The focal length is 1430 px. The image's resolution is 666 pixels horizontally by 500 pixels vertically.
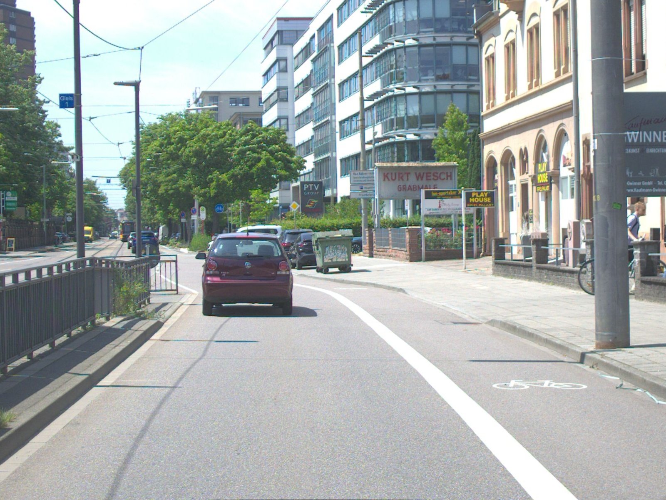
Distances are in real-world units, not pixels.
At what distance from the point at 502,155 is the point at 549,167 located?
26.9 ft

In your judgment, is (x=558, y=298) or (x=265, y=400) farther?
(x=558, y=298)

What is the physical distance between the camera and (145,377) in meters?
14.7

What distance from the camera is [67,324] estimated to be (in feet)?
52.7

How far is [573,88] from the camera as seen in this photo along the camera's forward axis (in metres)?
44.2

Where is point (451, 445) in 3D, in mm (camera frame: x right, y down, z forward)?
(844, 1387, 10229)

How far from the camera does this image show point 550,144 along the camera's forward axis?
48.1m

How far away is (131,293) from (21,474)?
13.3 meters

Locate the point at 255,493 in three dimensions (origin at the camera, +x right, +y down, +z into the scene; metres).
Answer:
(-0.45, 1.41, 8.30)

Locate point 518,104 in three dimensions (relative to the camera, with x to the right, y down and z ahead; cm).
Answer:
(684, -531, 5265)

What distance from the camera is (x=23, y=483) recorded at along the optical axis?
851cm

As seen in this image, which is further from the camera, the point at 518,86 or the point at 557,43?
the point at 518,86

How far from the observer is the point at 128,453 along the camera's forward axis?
9714mm

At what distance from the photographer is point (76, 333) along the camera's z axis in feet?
54.9

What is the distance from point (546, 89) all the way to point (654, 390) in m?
35.1

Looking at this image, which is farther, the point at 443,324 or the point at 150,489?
the point at 443,324

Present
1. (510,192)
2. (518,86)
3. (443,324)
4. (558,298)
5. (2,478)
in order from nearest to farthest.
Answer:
(2,478) → (443,324) → (558,298) → (518,86) → (510,192)

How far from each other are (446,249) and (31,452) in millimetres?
48658

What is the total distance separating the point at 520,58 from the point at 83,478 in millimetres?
45686

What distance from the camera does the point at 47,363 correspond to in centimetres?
1439

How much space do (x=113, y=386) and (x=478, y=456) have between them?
16.9ft

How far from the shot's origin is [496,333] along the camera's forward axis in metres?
21.1

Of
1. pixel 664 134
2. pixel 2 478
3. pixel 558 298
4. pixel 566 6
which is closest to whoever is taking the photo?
pixel 2 478
